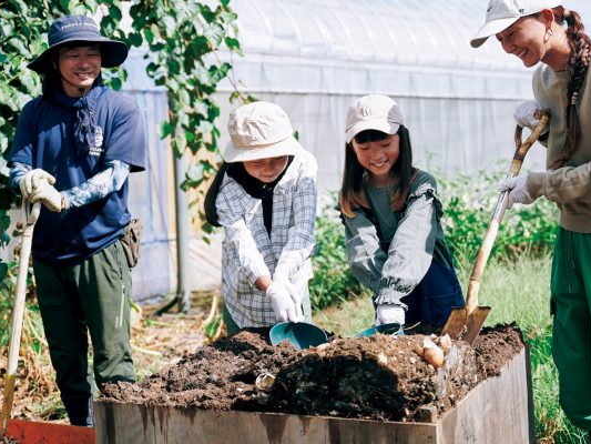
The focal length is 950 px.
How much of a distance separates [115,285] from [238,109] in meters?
0.82

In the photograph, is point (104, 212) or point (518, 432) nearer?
point (518, 432)

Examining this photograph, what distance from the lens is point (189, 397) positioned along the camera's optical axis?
100 inches

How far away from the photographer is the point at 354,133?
312cm

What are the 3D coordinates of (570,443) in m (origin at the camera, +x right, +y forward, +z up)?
(1.00, 3.46, -0.80)

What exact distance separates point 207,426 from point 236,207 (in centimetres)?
105

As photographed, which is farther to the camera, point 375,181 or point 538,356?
point 538,356

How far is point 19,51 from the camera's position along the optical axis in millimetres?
3889

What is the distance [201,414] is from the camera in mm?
2465

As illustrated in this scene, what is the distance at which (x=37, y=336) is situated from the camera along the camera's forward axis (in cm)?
474

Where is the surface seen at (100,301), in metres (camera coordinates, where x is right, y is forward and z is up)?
(-0.73, 3.53, -0.29)

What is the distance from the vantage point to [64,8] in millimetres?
4031

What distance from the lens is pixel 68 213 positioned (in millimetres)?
3501

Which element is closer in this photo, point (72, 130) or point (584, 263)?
point (584, 263)

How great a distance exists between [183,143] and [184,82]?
3.53 ft

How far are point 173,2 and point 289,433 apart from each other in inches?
107

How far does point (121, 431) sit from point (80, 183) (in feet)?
3.96

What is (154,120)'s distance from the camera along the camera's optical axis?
7.30 m

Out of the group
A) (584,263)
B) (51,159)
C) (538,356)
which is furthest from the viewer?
(538,356)

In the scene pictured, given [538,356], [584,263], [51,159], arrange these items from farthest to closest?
[538,356] → [51,159] → [584,263]

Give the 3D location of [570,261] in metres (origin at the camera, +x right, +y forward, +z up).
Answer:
(0.85, 2.95, -0.12)

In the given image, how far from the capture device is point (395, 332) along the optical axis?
292cm

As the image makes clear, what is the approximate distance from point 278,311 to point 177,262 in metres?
3.78
